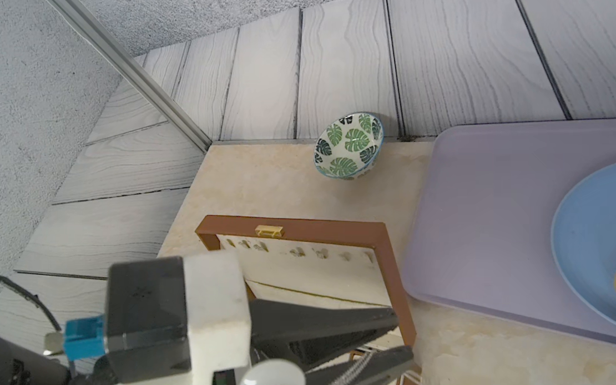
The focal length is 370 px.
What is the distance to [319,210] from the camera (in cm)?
65.5

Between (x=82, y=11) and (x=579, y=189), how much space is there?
2.708ft

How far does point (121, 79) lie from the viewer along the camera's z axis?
0.765 metres

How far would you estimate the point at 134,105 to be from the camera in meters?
0.773

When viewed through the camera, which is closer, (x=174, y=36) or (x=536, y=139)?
(x=536, y=139)

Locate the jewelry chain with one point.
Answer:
(341, 379)

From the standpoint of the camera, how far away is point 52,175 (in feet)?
2.239

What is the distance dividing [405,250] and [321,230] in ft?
0.757

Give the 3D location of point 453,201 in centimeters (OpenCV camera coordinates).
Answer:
(20.4, 1.3, 55.5)

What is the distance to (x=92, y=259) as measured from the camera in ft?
2.386

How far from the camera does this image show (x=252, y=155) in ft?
2.666

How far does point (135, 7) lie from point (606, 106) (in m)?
0.750

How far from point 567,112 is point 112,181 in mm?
793

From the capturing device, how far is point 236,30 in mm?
629

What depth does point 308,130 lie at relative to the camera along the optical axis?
0.755 metres

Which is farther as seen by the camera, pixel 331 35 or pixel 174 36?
pixel 174 36

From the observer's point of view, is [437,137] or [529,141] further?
[437,137]

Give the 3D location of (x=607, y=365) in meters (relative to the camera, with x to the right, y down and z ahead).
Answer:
(0.298, 0.162, 0.397)
